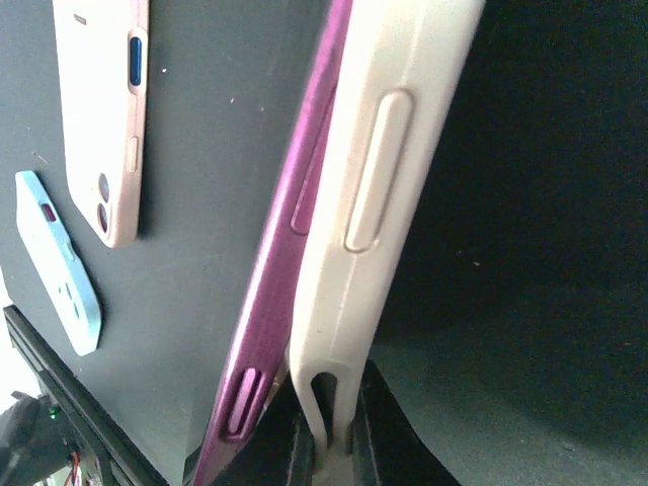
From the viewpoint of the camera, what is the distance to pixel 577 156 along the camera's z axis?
7.4cm

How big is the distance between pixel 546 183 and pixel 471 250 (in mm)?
21

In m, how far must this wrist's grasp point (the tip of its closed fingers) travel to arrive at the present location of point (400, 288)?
0.031

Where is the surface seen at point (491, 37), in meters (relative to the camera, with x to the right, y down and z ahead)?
(0.034, -0.041, 0.079)

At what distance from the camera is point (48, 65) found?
9.85 inches

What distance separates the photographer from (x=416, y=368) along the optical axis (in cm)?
11.0

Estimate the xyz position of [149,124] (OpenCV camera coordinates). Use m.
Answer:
(-0.078, -0.055, 0.179)

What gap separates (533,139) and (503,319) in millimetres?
40

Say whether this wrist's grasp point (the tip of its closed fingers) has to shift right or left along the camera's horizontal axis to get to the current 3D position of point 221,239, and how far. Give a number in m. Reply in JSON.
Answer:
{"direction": "left", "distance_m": 0.043}

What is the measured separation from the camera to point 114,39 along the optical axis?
0.162 meters

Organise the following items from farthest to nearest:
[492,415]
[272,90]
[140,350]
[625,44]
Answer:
1. [140,350]
2. [272,90]
3. [492,415]
4. [625,44]

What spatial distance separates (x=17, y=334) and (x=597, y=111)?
2.422 ft

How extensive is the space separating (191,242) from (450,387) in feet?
0.405

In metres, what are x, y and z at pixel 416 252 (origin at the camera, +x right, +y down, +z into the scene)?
(0.025, 0.002, 0.102)

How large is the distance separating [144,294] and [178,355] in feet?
0.140

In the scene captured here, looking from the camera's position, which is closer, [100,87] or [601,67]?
[601,67]

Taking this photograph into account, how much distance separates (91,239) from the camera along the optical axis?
0.879 ft

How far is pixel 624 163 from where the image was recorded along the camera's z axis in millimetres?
69

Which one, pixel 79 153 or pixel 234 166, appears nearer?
pixel 234 166

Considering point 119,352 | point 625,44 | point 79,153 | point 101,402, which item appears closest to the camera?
point 625,44

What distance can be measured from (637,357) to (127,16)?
194 mm

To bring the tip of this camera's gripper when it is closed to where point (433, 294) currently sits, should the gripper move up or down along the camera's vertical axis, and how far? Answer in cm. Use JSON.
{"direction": "up", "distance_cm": 2.1}

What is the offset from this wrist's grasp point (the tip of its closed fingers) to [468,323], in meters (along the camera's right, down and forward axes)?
(0.033, -0.014, 0.001)

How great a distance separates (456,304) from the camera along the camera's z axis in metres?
0.097

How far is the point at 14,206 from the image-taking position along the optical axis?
0.406 metres

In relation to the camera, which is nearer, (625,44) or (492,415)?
(625,44)

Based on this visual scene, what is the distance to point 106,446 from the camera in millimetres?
368
